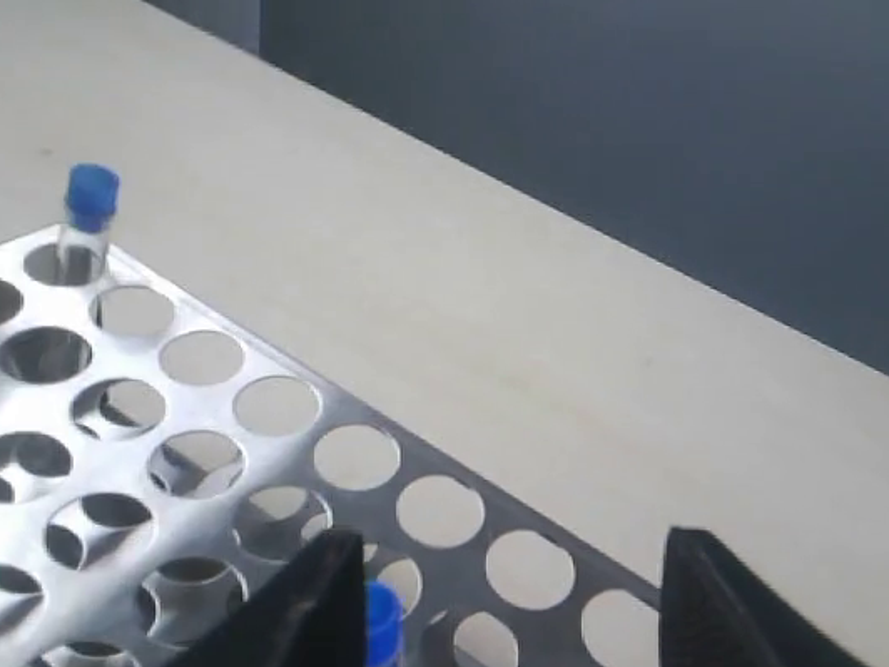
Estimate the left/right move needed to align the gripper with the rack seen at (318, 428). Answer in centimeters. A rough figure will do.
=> left 5 centimeters
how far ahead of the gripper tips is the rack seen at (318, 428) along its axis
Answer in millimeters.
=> 92 millimeters
